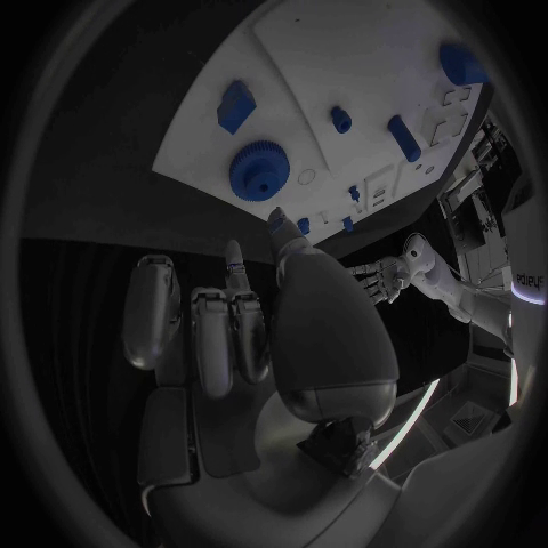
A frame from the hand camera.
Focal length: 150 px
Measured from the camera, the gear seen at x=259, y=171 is 12.2 centimeters away.
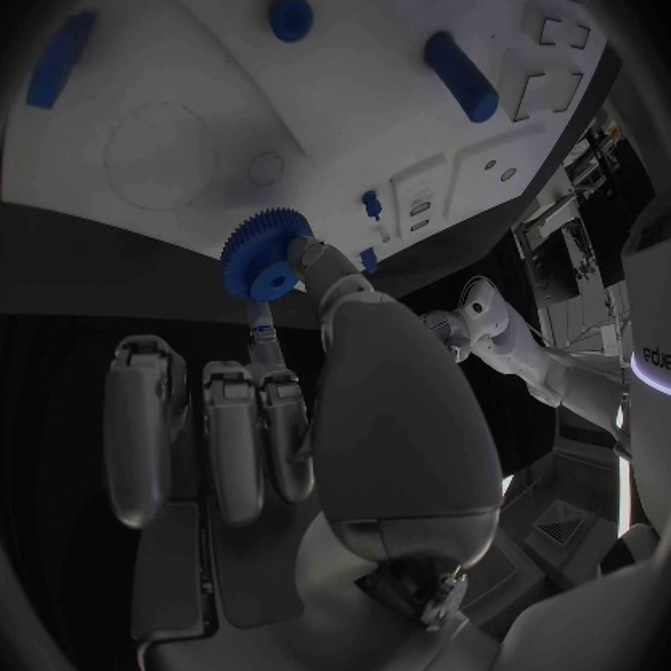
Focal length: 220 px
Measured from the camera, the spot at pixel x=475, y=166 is 16.3 centimeters away.
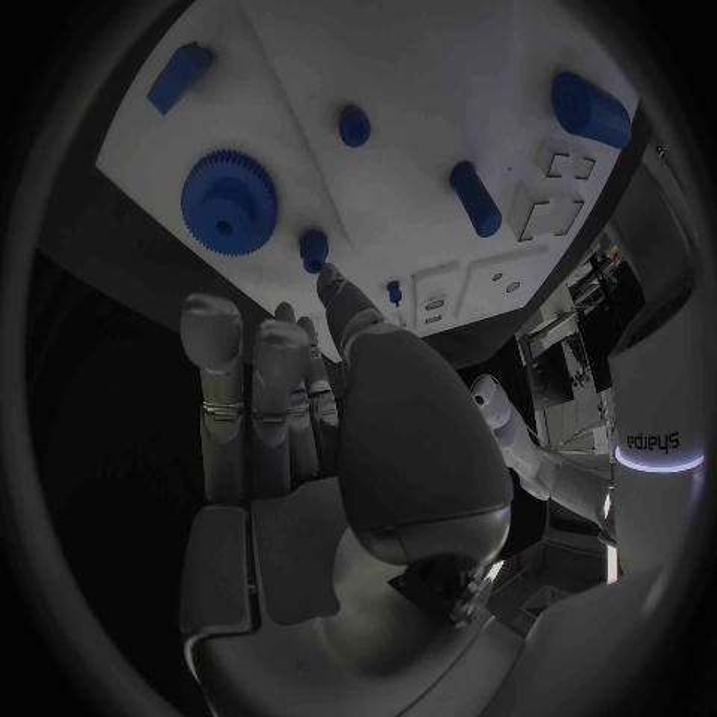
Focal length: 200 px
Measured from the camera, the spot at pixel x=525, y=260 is 17.4 centimeters away.
